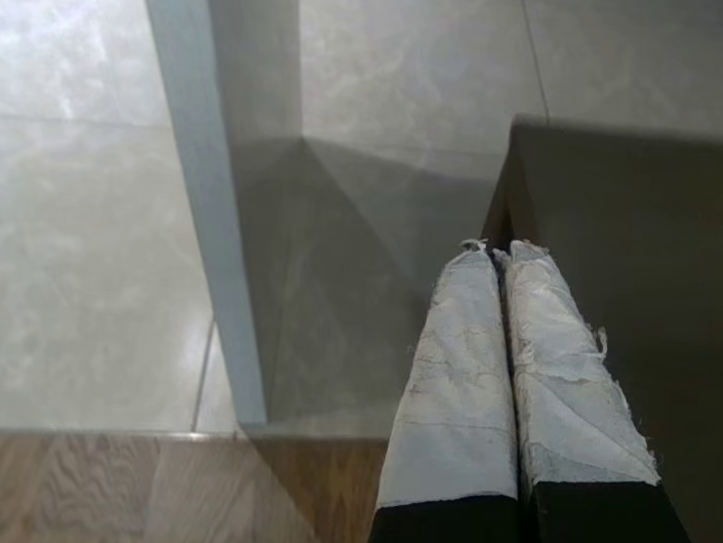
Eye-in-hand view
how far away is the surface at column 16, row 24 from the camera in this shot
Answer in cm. about 150.9 cm
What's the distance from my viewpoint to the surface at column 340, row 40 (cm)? about 156.3 cm
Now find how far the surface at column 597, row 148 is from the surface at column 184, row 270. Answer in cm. about 79.5 cm
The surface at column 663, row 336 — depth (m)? about 0.388 m
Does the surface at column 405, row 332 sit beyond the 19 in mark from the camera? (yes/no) yes
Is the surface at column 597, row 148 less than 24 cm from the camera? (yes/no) no
